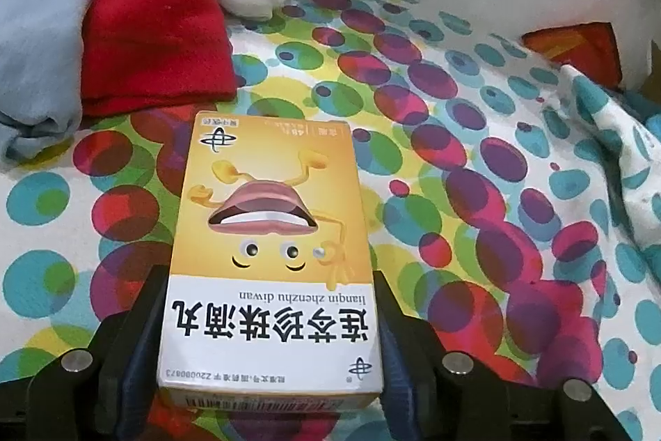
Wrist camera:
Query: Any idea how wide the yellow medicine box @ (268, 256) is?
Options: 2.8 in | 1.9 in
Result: 1.9 in
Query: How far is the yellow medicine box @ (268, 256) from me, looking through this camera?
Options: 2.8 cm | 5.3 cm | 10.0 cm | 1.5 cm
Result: 10.0 cm
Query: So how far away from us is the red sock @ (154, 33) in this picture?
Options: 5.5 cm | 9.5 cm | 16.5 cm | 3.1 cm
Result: 16.5 cm
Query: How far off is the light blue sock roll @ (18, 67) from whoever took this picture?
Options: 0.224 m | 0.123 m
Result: 0.123 m
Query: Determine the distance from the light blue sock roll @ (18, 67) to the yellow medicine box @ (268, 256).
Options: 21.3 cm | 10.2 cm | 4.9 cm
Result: 10.2 cm
